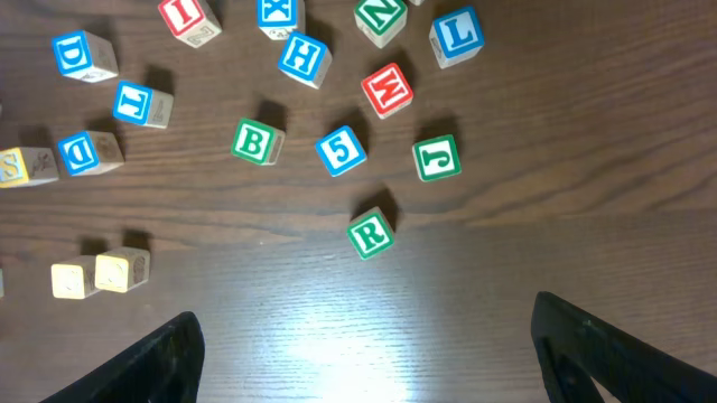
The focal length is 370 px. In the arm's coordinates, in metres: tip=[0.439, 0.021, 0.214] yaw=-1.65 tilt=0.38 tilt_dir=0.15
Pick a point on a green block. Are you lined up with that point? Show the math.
Green block: pixel (370, 231)
Going straight down, the gripper lands at: (378, 230)
Error right in the picture ≈ -0.006 m
Error up in the picture ≈ -0.001 m
Picture right, in the arm's axes = (cos(yaw), sin(yaw)) = (cos(-1.65), sin(-1.65)) = (-0.079, -0.997)
Picture up, in the arm's axes = (-sin(yaw), cos(yaw)) = (0.997, -0.079)
Move = error right × picture right + error up × picture up = -0.006 × (-0.079, -0.997) + (-0.001) × (0.997, -0.079) = (-0.001, 0.006) m
Target = tip + move = (0.439, 0.021) + (-0.001, 0.006) = (0.438, 0.027) m
Distance to move = √((-0.001)² + 0.006²) = 0.006 m
Lined up (within 0.02 m)? 0.006 < 0.02, so yes
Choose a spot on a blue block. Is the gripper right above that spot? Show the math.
Blue block: pixel (340, 149)
Going straight down, the gripper lands at: (378, 230)
Error right in the picture ≈ -0.029 m
Error up in the picture ≈ 0.062 m
Picture right, in the arm's axes = (cos(yaw), sin(yaw)) = (cos(-1.65), sin(-1.65)) = (-0.079, -0.997)
Picture up, in the arm's axes = (-sin(yaw), cos(yaw)) = (0.997, -0.079)
Move = error right × picture right + error up × picture up = -0.029 × (-0.079, -0.997) + 0.062 × (0.997, -0.079) = (0.064, 0.024) m
Target = tip + move = (0.439, 0.021) + (0.064, 0.024) = (0.503, 0.045) m
Distance to move = √(0.064² + 0.024²) = 0.068 m
Lined up (within 0.02 m)? 0.068 ≥ 0.02, so no
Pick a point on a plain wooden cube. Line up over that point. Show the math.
Plain wooden cube: pixel (123, 263)
Going straight down, the gripper lands at: (378, 230)
Error right in the picture ≈ -0.217 m
Error up in the picture ≈ -0.034 m
Picture right, in the arm's axes = (cos(yaw), sin(yaw)) = (cos(-1.65), sin(-1.65)) = (-0.079, -0.997)
Picture up, in the arm's axes = (-sin(yaw), cos(yaw)) = (0.997, -0.079)
Move = error right × picture right + error up × picture up = -0.217 × (-0.079, -0.997) + (-0.034) × (0.997, -0.079) = (-0.017, 0.219) m
Target = tip + move = (0.439, 0.021) + (-0.017, 0.219) = (0.422, 0.240) m
Distance to move = √((-0.017)² + 0.219²) = 0.220 m
Lined up before the move (within 0.02 m)? 0.220 ≥ 0.02, so no
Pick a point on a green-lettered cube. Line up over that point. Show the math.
Green-lettered cube: pixel (260, 138)
Going straight down, the gripper lands at: (378, 230)
Error right in the picture ≈ -0.093 m
Error up in the picture ≈ 0.071 m
Picture right, in the arm's axes = (cos(yaw), sin(yaw)) = (cos(-1.65), sin(-1.65)) = (-0.079, -0.997)
Picture up, in the arm's axes = (-sin(yaw), cos(yaw)) = (0.997, -0.079)
Move = error right × picture right + error up × picture up = -0.093 × (-0.079, -0.997) + 0.071 × (0.997, -0.079) = (0.078, 0.087) m
Target = tip + move = (0.439, 0.021) + (0.078, 0.087) = (0.517, 0.108) m
Distance to move = √(0.078² + 0.087²) = 0.117 m
Lined up before the move (within 0.02 m)? 0.117 ≥ 0.02, so no
